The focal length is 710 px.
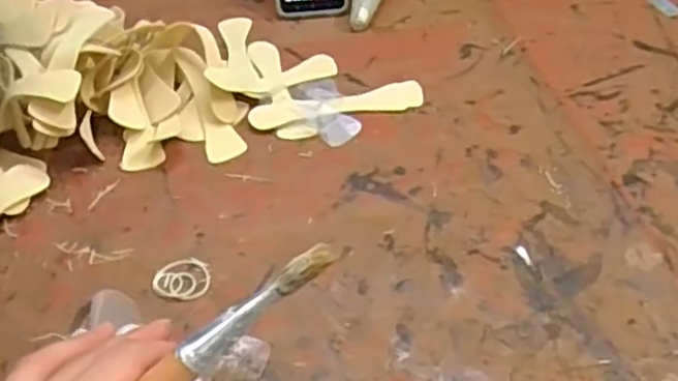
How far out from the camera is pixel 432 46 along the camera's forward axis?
2.385ft

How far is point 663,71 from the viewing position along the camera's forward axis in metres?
0.683

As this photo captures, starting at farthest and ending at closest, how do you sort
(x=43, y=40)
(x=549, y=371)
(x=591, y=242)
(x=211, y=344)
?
(x=43, y=40) > (x=591, y=242) > (x=549, y=371) > (x=211, y=344)

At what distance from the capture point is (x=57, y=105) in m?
0.564

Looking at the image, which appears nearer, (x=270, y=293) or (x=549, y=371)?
(x=270, y=293)

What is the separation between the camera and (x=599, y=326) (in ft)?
1.636

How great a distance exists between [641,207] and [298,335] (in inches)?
11.27

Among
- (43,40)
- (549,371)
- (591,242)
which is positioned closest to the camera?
(549,371)

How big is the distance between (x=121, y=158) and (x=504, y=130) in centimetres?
33.4

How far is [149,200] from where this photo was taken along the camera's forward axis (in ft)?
1.889

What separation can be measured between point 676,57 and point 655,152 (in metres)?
0.153

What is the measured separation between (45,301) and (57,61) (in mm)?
198

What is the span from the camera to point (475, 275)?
52.7 centimetres

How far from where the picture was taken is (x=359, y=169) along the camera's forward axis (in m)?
0.603

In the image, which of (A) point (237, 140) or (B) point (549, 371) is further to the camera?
(A) point (237, 140)

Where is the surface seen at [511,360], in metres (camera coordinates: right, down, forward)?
(0.115, 0.114, 0.479)

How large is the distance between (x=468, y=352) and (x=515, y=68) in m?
0.320

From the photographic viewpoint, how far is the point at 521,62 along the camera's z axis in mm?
700

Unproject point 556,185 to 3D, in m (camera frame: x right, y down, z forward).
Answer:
(0.179, -0.004, 0.589)

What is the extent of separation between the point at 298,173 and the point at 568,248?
224mm

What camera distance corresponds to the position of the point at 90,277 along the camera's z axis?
1.705ft

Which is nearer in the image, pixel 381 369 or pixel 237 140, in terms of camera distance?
pixel 381 369

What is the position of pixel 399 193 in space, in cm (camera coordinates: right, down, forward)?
(5.0, 0.2, 58.8)
